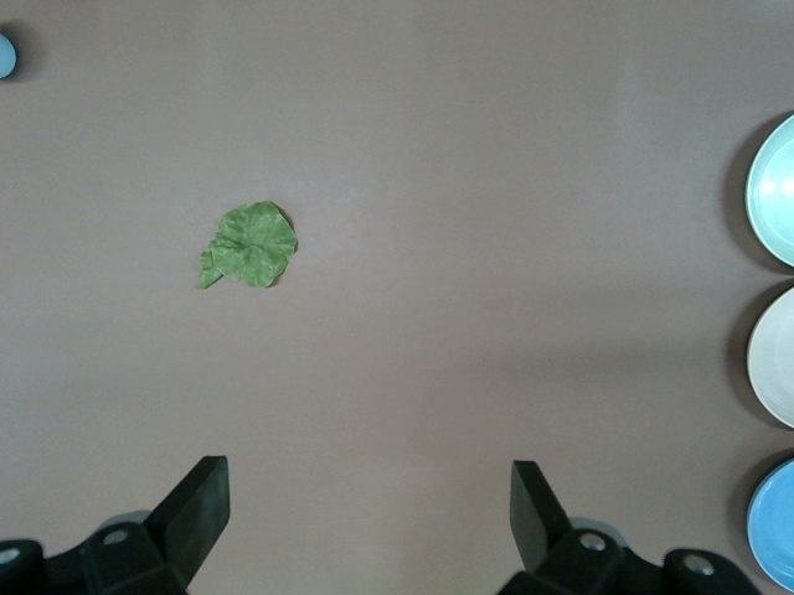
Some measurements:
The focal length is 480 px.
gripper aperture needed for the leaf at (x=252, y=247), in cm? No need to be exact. 12
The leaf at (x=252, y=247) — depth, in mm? 631
